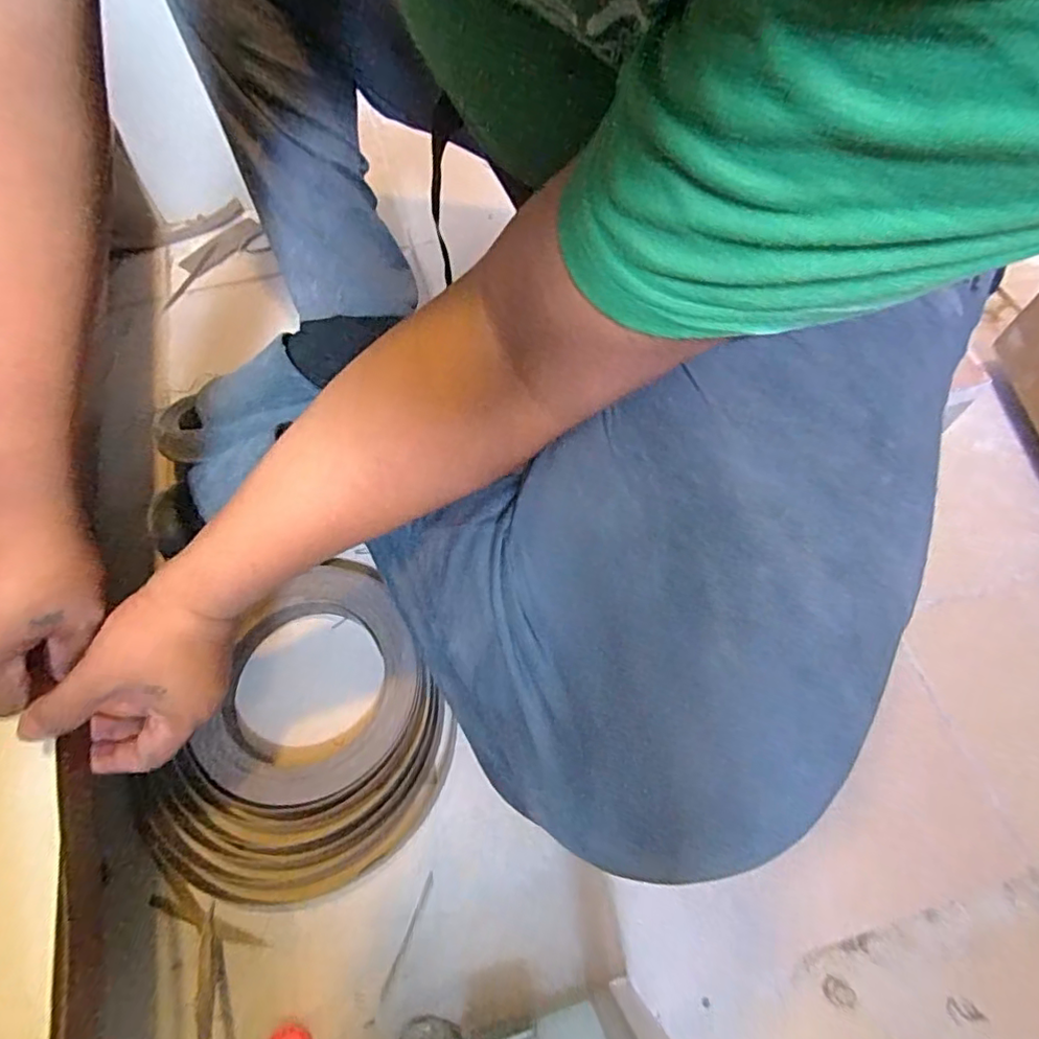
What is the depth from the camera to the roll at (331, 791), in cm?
47.4
